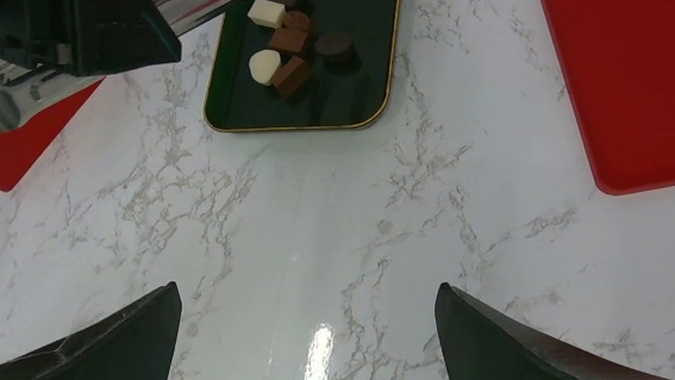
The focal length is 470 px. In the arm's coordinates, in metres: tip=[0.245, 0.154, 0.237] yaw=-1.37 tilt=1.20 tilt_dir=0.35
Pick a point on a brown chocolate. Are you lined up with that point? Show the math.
Brown chocolate: at (293, 74)
Spot straight below the gripper: (413, 346)
Gap right in the image ≈ -0.087 m
Gap up in the image ≈ 0.243 m
Image right, in the arm's axes = (cos(yaw), sin(yaw)) = (cos(-1.37), sin(-1.37)) = (0.199, -0.980)
Image up, in the arm's axes = (-sin(yaw), cos(yaw)) = (0.980, 0.199)
Move = gap right × image right + gap up × image up = -0.087 × (0.199, -0.980) + 0.243 × (0.980, 0.199) = (0.221, 0.134) m
Goal = tip + move = (0.245, 0.154) + (0.221, 0.134) = (0.466, 0.288) m
Distance to move = √(0.221² + 0.134²) = 0.258 m
Lined up (within 0.02 m)? 0.258 ≥ 0.02, so no
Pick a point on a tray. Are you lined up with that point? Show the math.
Tray: at (356, 2)
Spot straight below the gripper: (413, 346)
Gap right in the image ≈ -0.029 m
Gap up in the image ≈ 0.322 m
Image right, in the arm's axes = (cos(yaw), sin(yaw)) = (cos(-1.37), sin(-1.37)) = (0.199, -0.980)
Image up, in the arm's axes = (-sin(yaw), cos(yaw)) = (0.980, 0.199)
Move = gap right × image right + gap up × image up = -0.029 × (0.199, -0.980) + 0.322 × (0.980, 0.199) = (0.310, 0.092) m
Goal = tip + move = (0.245, 0.154) + (0.310, 0.092) = (0.555, 0.246) m
Distance to move = √(0.310² + 0.092²) = 0.323 m
Lined up (within 0.02 m)? 0.323 ≥ 0.02, so no
